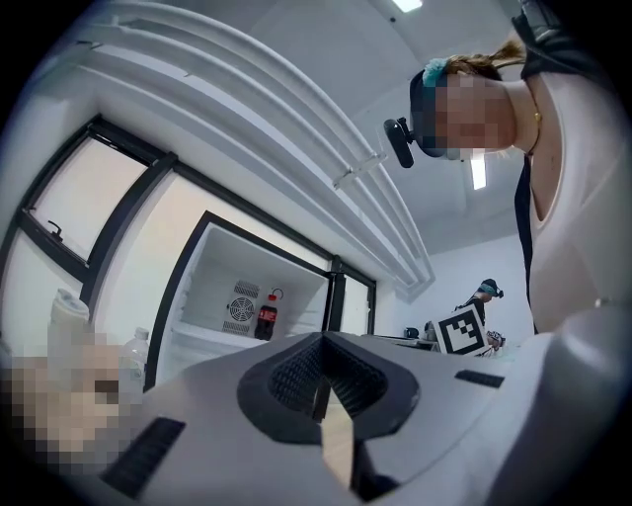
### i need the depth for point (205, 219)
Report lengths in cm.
27.0 centimetres

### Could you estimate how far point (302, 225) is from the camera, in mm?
1210 millimetres

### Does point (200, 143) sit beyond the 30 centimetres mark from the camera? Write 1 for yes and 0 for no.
1

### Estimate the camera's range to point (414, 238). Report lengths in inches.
55.4 inches

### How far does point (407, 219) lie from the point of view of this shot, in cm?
119.9 centimetres

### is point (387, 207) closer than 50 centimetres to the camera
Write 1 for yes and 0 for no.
0

